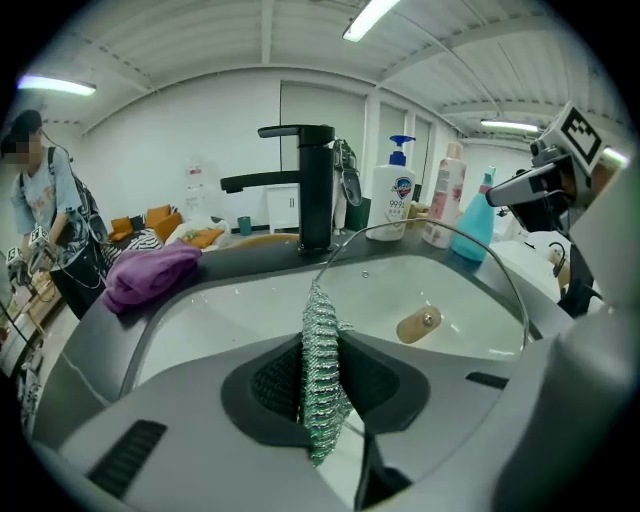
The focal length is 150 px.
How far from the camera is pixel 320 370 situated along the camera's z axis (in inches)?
2.69

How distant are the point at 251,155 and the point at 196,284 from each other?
2.433m

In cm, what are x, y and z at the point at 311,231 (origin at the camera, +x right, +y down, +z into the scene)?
(-1.4, -4.1, 21.7)

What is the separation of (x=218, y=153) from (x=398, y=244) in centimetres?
258.6

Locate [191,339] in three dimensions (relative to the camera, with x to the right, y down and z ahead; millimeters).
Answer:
(-127, 78, 111)

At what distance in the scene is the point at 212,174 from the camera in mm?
1750

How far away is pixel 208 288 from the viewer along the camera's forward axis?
167mm

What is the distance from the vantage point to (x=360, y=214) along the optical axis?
229.3 cm

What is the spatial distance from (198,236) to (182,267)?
171.0 centimetres

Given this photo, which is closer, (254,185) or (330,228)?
(254,185)

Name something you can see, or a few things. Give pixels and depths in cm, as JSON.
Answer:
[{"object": "scouring cloth", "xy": [321, 350], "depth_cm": 7.4}]

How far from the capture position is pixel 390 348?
2.77 inches

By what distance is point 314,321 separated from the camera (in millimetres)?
85

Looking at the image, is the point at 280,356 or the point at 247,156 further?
the point at 247,156

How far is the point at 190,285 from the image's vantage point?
0.535 ft

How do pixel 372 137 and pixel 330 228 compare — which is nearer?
pixel 330 228

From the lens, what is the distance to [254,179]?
16.1 cm

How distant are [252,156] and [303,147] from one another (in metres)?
2.384
